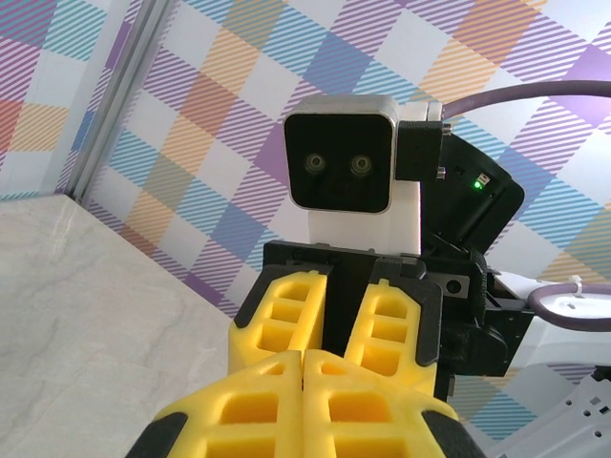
### Need depth of the spot at (586, 203) from the camera. Measure in mm. Just the number.
605

### Could you figure out which of the spot at (233, 38) and the spot at (453, 174) is farther away?
spot at (233, 38)

### What depth would a depth sensor at the camera report for the spot at (545, 178)? Measure in mm. Just the number.
610

### How far does the spot at (545, 178) sit from the spot at (444, 327)? Measure in mm. Just the number.
579

### The spot at (35, 105) vs the spot at (444, 327): is the first one nearer the camera? Answer yes or no.
No.

